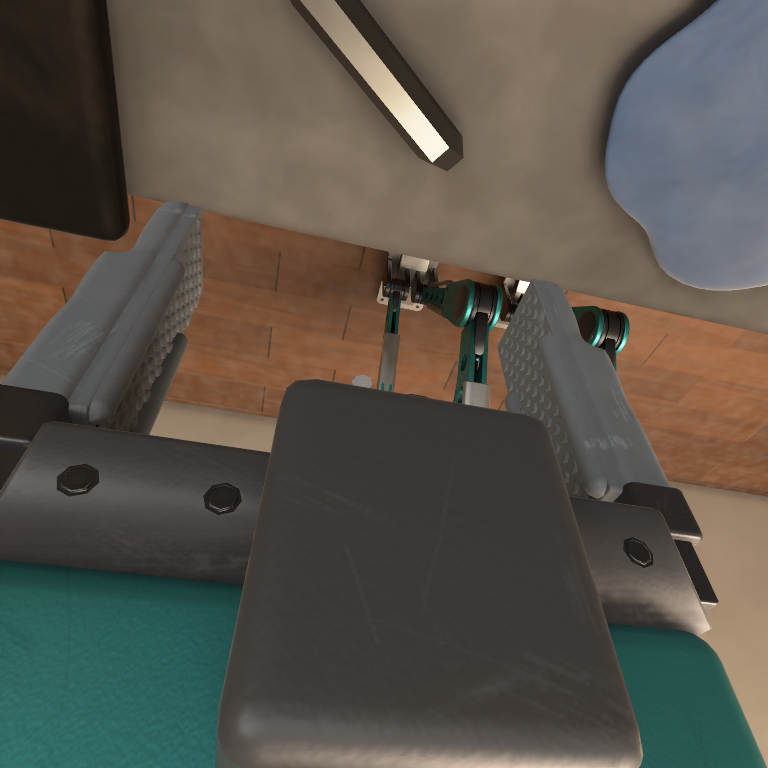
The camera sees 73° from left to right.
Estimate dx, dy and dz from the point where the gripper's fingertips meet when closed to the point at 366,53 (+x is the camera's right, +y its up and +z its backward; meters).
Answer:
(-0.003, 0.134, -0.100)

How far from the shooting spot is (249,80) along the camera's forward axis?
29.3cm

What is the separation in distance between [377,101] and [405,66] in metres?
0.027

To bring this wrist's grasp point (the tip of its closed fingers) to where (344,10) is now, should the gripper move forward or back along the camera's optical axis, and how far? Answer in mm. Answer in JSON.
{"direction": "forward", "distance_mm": 89}

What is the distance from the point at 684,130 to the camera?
294 millimetres

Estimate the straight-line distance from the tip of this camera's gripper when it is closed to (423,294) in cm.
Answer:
95.8

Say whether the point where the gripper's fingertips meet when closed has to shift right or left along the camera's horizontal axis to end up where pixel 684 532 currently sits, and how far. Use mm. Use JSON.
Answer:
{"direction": "right", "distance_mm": 60}

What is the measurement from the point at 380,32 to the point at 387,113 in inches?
1.53

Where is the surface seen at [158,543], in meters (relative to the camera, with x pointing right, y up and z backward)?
(-0.027, -0.019, -0.061)

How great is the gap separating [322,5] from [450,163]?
4.06 inches

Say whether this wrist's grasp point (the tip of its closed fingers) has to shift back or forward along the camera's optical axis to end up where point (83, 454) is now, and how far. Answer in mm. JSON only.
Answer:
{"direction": "back", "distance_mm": 88}

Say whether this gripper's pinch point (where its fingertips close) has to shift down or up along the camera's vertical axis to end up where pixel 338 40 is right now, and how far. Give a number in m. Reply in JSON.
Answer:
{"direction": "up", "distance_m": 0.138}

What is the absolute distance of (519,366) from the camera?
0.491 feet

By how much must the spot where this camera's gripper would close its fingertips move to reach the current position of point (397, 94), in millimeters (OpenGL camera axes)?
(13, 120, -112)

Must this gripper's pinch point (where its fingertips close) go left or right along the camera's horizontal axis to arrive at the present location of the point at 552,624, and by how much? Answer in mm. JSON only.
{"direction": "right", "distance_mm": 19}

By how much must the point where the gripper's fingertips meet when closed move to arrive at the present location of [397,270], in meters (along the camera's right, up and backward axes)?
(0.036, 0.225, -1.000)

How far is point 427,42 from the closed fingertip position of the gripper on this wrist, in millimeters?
201

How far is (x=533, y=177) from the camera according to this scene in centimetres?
33.1

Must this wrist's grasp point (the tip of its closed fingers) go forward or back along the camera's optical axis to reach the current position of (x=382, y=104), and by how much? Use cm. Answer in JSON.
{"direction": "forward", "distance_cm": 11.7}

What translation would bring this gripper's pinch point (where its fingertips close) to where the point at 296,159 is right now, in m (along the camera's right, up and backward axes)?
(-0.049, 0.111, -0.168)
